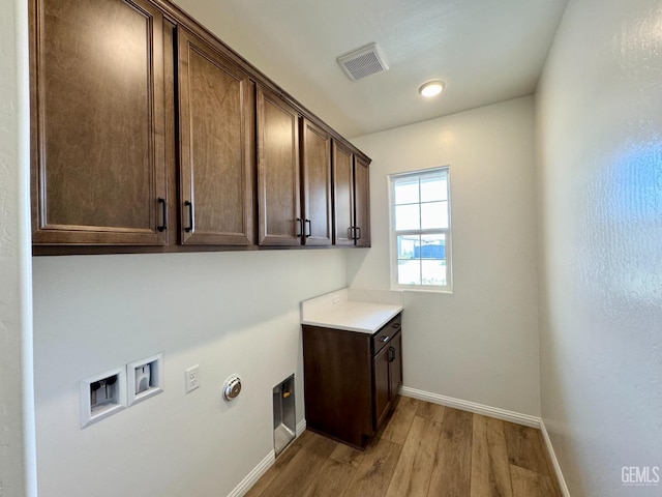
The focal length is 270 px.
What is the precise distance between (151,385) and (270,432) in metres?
0.98

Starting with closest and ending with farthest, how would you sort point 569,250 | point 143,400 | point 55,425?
point 55,425 < point 143,400 < point 569,250

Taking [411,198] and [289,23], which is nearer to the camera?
[289,23]

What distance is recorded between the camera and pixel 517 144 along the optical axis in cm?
220

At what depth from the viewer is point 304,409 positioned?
7.25 feet

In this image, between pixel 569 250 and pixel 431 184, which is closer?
pixel 569 250

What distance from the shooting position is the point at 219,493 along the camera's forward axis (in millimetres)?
1508

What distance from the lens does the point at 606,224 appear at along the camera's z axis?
3.32 ft

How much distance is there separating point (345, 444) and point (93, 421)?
164 cm

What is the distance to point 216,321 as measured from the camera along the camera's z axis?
1.53m

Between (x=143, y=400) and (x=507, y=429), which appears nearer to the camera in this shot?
(x=143, y=400)

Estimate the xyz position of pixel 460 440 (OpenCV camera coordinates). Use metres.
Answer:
(0.99, 1.46, 2.04)

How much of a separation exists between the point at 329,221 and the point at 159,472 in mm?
1674

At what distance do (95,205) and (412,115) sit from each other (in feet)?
7.98

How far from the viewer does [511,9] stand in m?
1.37

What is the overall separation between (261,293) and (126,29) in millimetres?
1423

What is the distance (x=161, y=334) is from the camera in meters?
1.26

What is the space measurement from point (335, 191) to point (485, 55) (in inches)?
50.7

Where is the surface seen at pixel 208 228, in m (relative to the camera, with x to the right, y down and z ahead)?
(-0.51, -0.08, 1.12)

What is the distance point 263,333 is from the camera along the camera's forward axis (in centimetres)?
184

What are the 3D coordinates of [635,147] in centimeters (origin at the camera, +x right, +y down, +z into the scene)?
(93, -31, 82)

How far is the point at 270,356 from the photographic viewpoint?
190 cm

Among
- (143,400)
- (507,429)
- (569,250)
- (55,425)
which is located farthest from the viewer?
(507,429)
